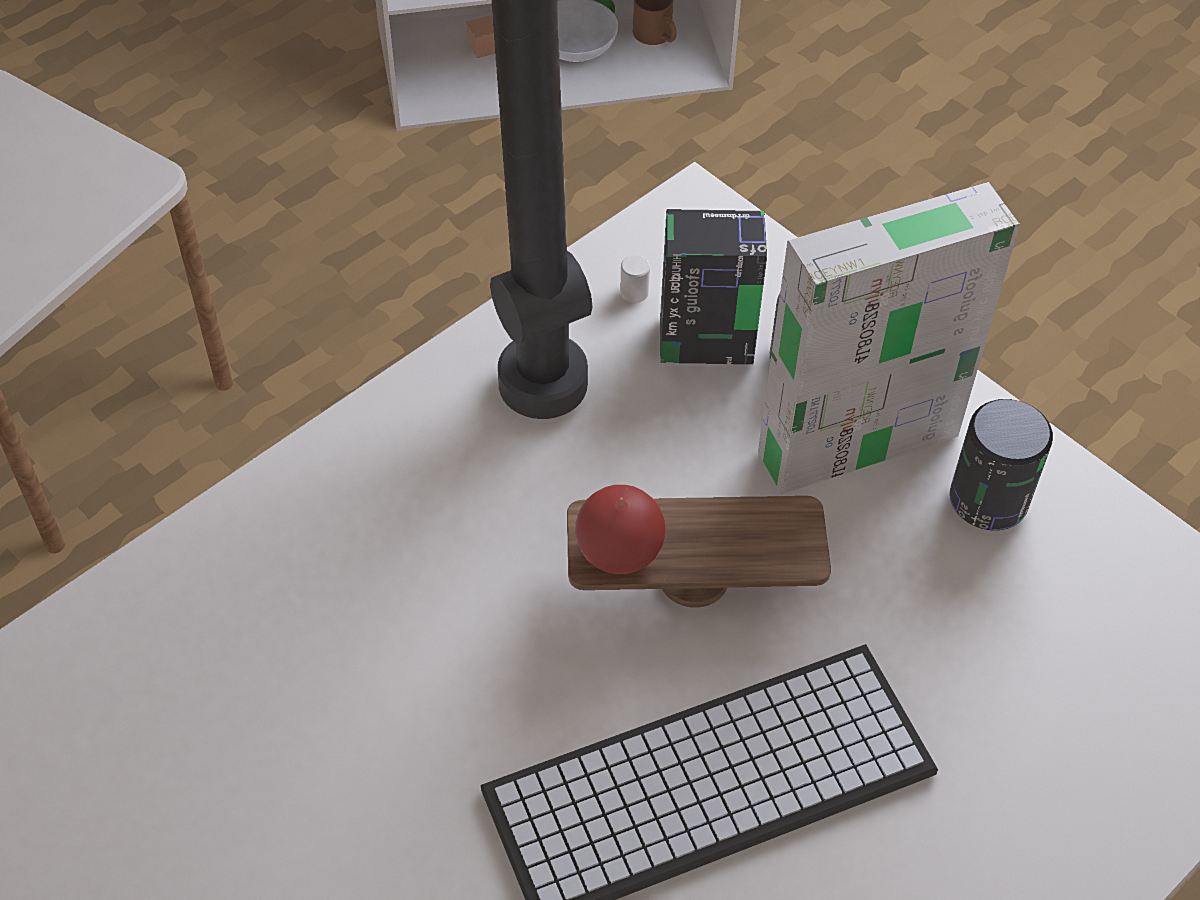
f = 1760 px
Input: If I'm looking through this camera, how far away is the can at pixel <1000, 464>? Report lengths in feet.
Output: 5.1
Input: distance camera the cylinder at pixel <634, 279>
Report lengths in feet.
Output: 5.8
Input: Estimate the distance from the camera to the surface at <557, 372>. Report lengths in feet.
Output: 5.5
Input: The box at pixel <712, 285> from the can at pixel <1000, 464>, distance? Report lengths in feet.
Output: 1.0
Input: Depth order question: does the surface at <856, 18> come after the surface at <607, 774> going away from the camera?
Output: yes
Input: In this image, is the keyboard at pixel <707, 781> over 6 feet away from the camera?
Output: no
